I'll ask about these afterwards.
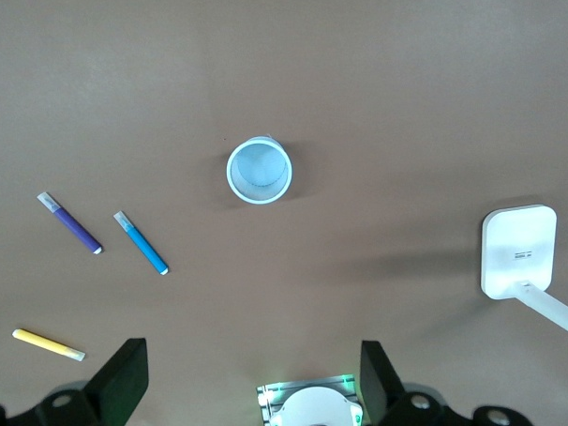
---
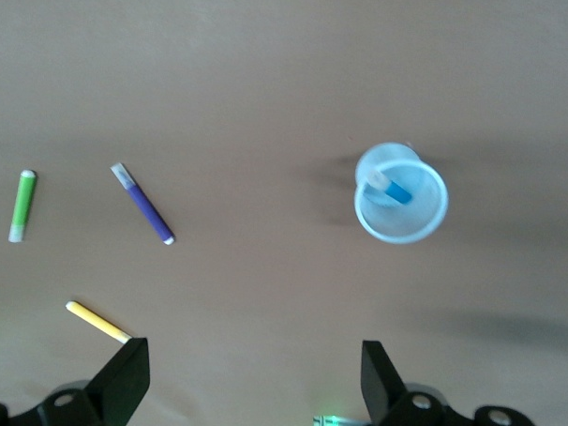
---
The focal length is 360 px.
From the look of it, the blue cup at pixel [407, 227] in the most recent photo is 404 millimeters from the camera.
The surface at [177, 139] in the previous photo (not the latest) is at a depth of 581 millimeters.
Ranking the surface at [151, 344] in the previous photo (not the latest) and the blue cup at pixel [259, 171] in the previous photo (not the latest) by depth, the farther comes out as the surface at [151, 344] in the previous photo (not the latest).
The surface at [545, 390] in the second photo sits 540 millimeters from the camera.
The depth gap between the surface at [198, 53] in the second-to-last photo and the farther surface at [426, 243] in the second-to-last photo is 94 millimeters.
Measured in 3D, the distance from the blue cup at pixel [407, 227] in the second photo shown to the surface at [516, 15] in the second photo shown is 243 millimeters.
